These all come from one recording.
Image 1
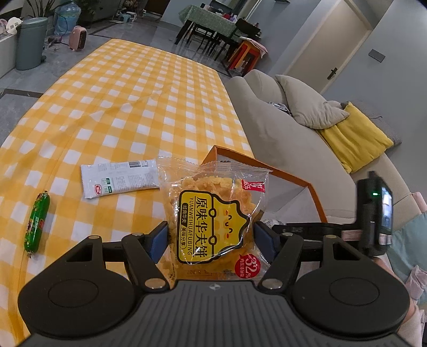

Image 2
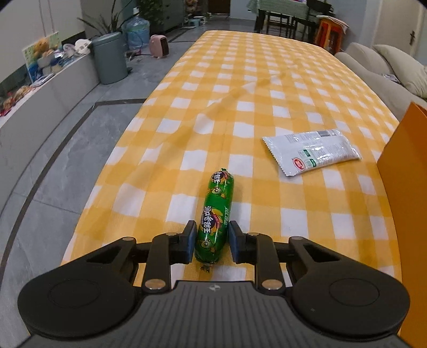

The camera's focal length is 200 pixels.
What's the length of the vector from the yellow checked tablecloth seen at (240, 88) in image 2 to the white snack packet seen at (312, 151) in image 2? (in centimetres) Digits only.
16.8
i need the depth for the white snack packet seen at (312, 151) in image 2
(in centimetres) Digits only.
21.7
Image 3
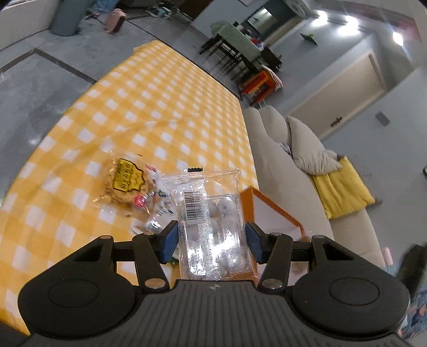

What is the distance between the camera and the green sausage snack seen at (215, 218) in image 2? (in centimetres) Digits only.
14.5
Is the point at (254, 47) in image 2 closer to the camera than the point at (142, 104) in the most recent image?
No.
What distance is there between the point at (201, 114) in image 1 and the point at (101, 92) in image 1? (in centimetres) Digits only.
28.5
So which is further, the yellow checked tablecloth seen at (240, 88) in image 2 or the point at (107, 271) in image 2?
yellow checked tablecloth seen at (240, 88) in image 2
